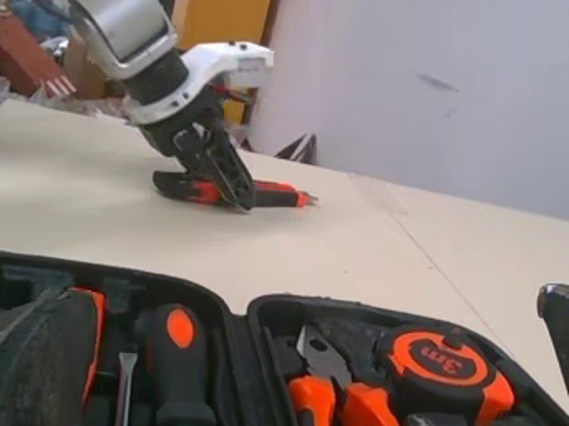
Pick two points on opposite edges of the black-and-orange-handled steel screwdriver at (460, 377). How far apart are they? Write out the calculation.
Real span ≈ 6.1 cm
Opposite edges: (383, 364), (512, 387)
Apparent span = √((512 − 383)² + (387 − 364)²) = 131 px
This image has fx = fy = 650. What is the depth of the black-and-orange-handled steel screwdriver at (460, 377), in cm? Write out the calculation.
Distance from the camera = focal length × real span ÷ apparent span = 650 × 6.1 ÷ 131 = 30.3 cm
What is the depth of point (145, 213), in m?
0.454
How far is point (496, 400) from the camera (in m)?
0.289
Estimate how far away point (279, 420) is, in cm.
23.8
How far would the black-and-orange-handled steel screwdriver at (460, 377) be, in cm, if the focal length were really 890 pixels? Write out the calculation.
Distance from the camera = focal length × real span ÷ apparent span = 890 × 6.1 ÷ 131 = 41.4 cm
